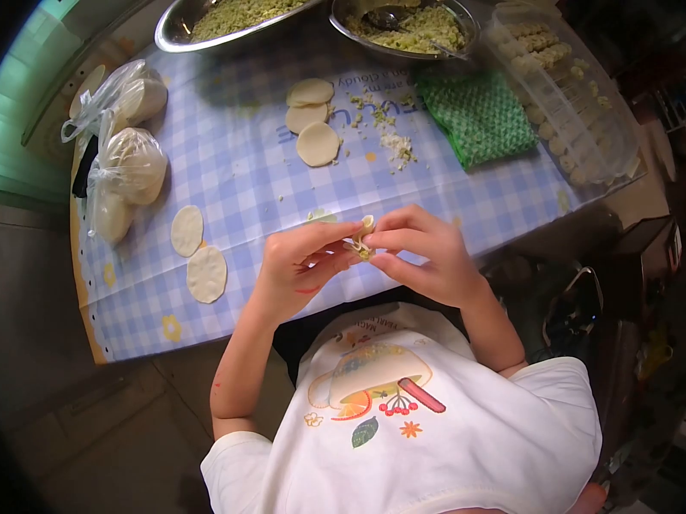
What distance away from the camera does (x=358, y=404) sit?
22.5 centimetres

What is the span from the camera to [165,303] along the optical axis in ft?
0.907

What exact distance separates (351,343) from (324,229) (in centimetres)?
18.8

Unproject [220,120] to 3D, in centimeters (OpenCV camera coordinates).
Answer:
(-16.1, -17.4, 27.9)

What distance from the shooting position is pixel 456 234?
0.601ft

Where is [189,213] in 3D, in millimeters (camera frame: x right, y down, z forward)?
(-186, -51, 275)

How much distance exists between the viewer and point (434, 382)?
219 millimetres

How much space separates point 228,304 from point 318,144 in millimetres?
203

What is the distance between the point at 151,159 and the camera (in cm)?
25.2

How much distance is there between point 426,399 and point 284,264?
0.172 metres

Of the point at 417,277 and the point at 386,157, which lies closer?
the point at 417,277

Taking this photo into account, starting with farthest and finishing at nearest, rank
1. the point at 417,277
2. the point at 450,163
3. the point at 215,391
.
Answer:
1. the point at 450,163
2. the point at 215,391
3. the point at 417,277

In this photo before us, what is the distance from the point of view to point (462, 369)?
22.2cm

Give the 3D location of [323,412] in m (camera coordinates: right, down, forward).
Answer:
(-0.021, 0.150, 0.222)

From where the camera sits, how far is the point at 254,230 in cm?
27.2

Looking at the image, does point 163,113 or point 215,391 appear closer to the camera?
point 215,391

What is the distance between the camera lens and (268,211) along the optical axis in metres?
0.273

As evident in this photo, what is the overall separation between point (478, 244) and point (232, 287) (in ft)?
0.910

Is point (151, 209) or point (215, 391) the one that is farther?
point (151, 209)

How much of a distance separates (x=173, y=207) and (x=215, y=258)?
9.5 centimetres

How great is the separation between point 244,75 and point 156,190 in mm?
193

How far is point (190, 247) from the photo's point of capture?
0.275 m

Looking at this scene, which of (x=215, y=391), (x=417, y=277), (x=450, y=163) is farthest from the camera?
(x=450, y=163)
